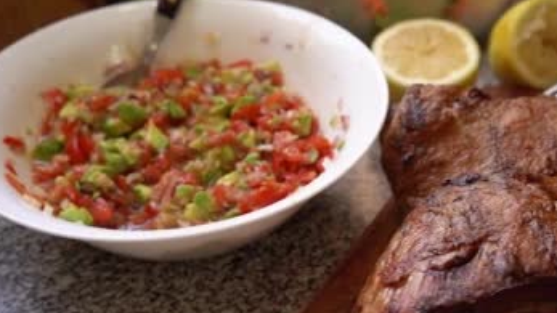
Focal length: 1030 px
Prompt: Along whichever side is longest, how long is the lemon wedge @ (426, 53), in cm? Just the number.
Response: 6.8

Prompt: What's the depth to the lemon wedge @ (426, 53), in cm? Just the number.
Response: 66.4

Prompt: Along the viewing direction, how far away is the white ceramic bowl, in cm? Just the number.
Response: 64.1

